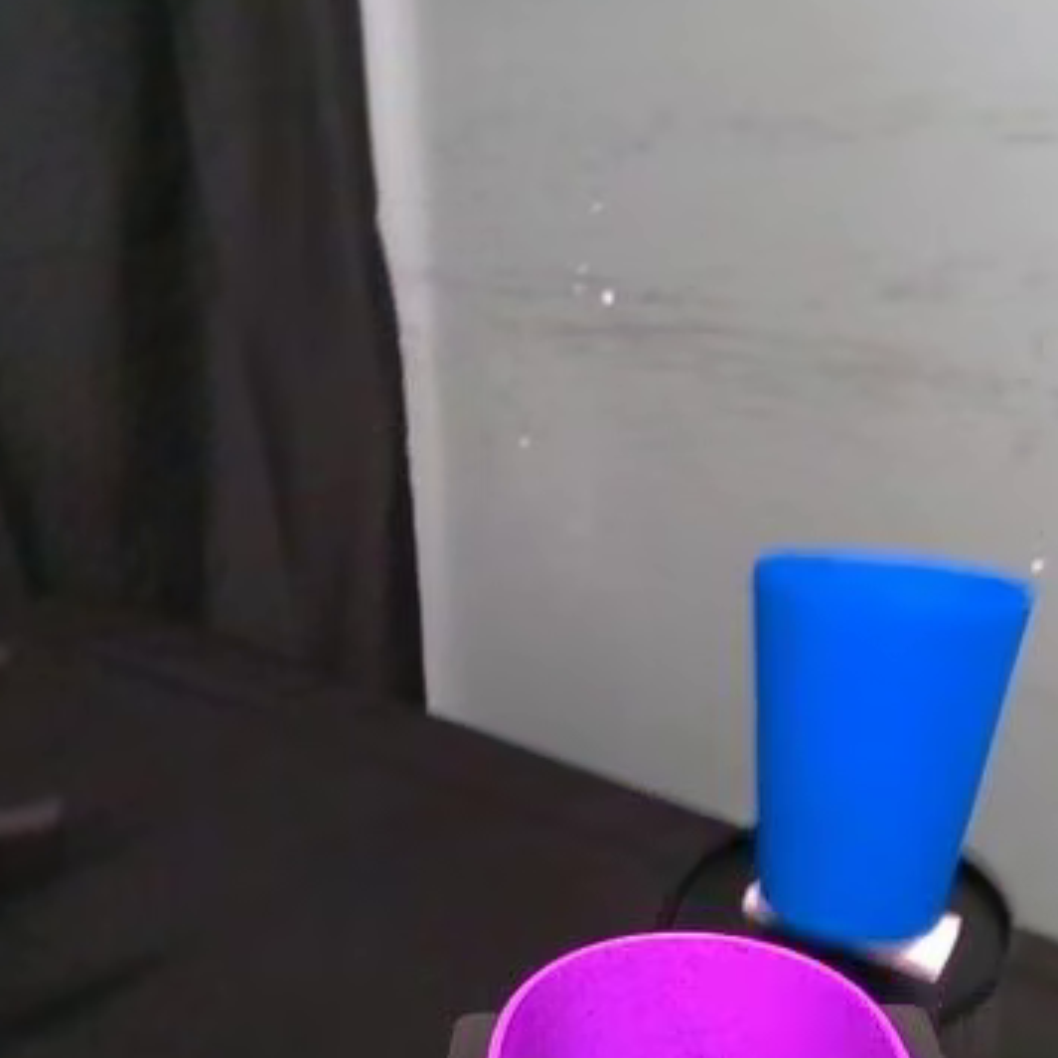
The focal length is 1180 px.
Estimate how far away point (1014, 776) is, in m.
0.756
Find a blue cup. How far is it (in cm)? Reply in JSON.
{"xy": [886, 651], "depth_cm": 24.1}
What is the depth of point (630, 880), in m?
0.480
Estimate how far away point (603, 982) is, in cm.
16.0
